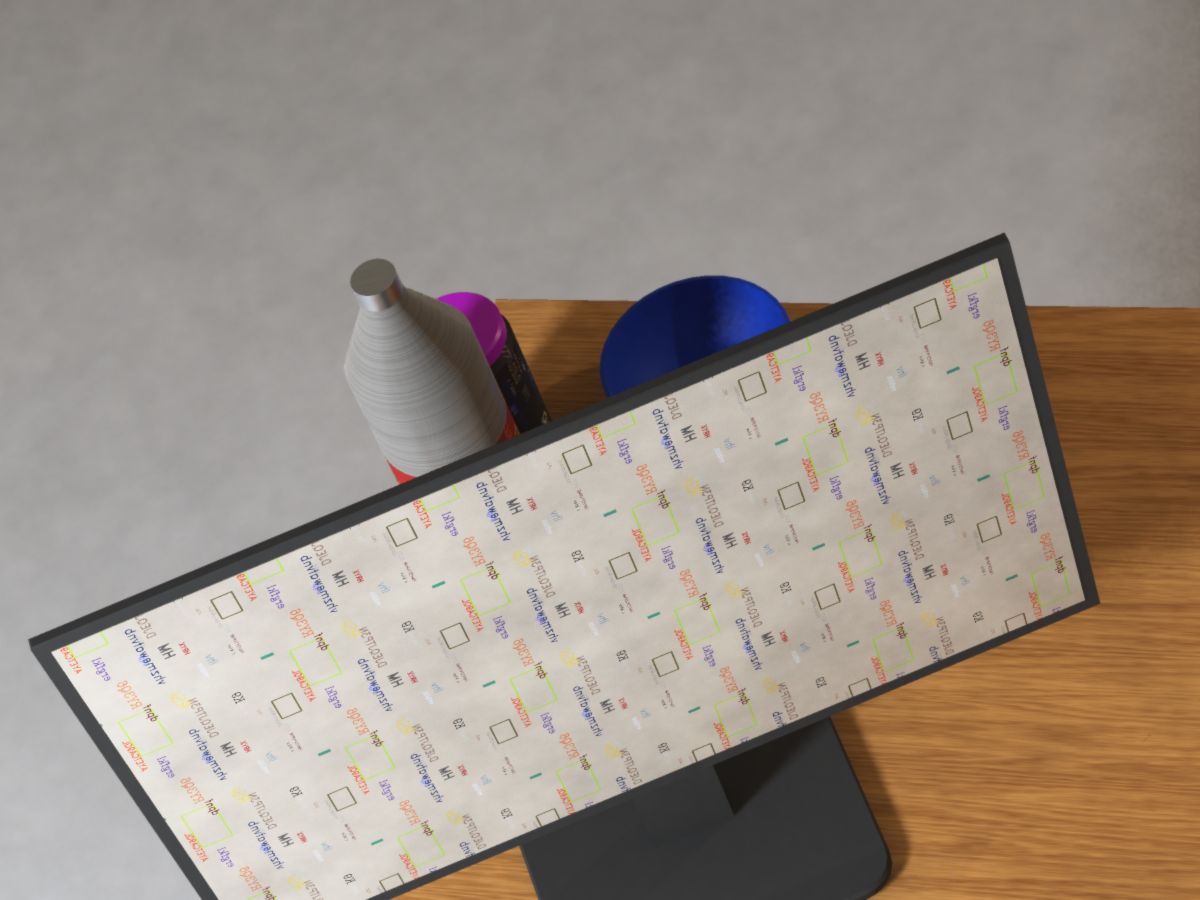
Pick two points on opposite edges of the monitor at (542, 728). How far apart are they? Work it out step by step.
Actual span ≈ 58.0 cm
Edges: (186, 877), (1075, 507)
Apparent span = √((1075 − 186)² + (877 − 507)²) = 963 px
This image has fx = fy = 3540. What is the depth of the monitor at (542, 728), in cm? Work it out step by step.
Distance from the camera = focal length × actual span ÷ apparent span = 3540 × 58.0 ÷ 963 = 213.2 cm
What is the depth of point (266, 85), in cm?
368.4
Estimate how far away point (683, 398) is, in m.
1.95
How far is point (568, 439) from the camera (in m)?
1.95
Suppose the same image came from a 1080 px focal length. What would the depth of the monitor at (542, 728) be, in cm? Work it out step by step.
Distance from the camera = focal length × actual span ÷ apparent span = 1080 × 58.0 ÷ 963 = 65.0 cm
